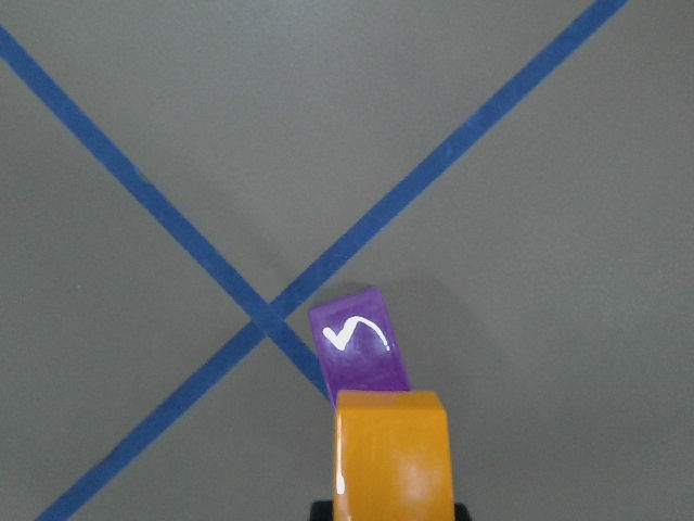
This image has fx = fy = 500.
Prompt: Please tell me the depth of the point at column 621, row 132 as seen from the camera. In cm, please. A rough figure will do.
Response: Close to 22 centimeters.

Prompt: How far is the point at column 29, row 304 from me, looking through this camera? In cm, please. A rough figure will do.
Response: It's about 22 centimeters away.

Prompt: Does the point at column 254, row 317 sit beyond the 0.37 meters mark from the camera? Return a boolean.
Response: False

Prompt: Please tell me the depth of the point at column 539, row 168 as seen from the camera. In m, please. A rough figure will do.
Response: The depth is 0.22 meters.

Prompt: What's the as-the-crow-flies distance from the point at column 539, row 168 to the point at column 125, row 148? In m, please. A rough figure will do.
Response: It's about 0.18 meters.

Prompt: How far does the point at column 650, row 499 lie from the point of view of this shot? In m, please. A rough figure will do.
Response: It's about 0.22 meters away.

